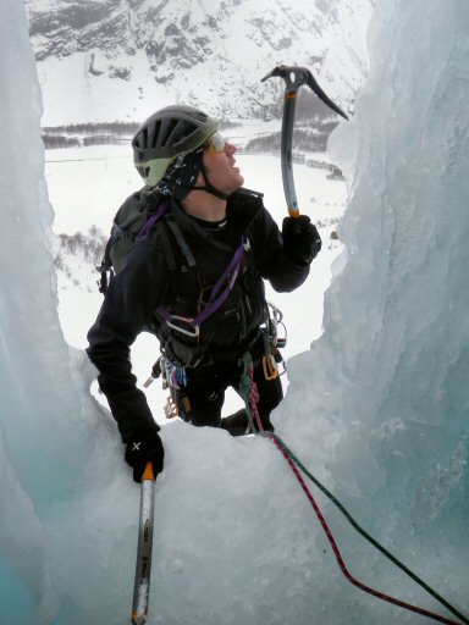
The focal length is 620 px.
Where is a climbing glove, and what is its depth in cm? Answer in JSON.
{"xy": [144, 453], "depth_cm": 142.6}
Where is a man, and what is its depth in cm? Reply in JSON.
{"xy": [193, 282], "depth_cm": 173.6}
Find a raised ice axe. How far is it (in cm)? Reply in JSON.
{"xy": [287, 122], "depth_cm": 184.5}
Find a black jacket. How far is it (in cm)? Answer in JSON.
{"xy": [187, 299], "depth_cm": 175.0}
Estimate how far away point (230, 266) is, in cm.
177.3
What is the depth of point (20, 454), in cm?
134.2
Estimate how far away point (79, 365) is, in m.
1.454
